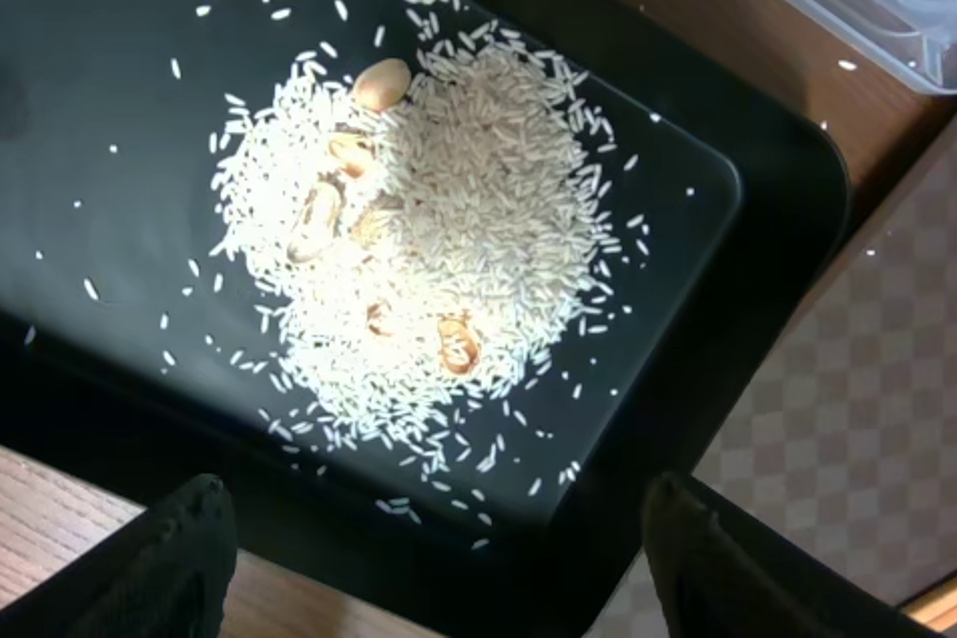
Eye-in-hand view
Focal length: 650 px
**Question:** Which way, and how far, should the hand shift sideways to be centered on the black tray at (53, 87)?
**Answer:** Left: 4.6 inches.

**Question:** What's the remaining forward stroke to the black tray at (53, 87)?
**Answer:** Around 5.3 inches.

